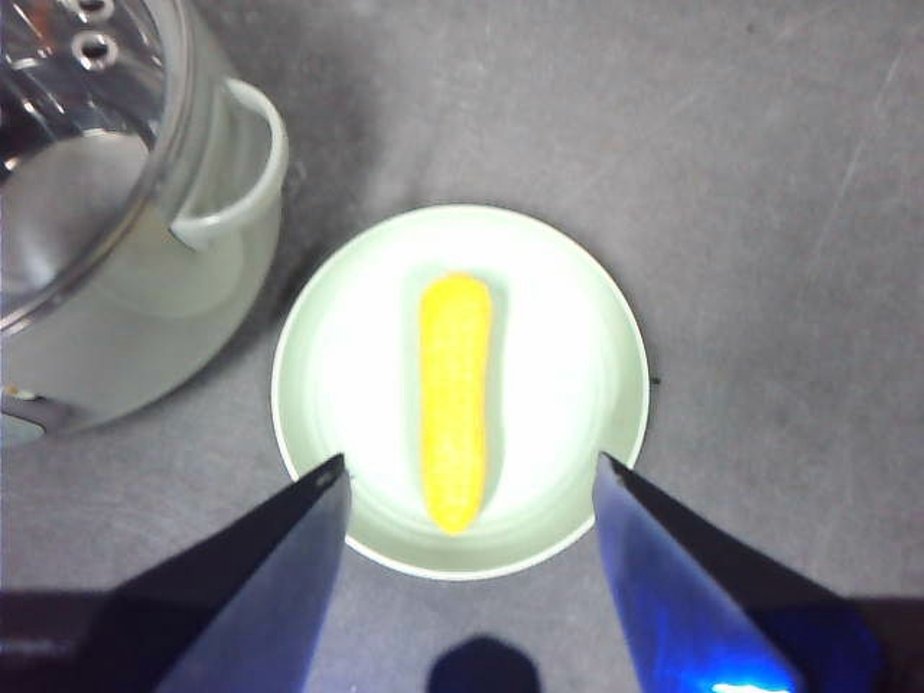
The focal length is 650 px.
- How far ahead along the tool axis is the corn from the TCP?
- approx. 18.3 cm
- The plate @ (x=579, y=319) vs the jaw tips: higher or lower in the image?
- higher
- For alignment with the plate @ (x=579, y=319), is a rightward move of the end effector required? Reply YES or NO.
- YES
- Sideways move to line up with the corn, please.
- left 0.9 cm
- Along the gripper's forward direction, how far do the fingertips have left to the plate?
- approx. 23.6 cm
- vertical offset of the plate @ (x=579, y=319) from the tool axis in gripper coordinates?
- down 4.9 cm
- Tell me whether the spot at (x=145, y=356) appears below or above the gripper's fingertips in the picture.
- above
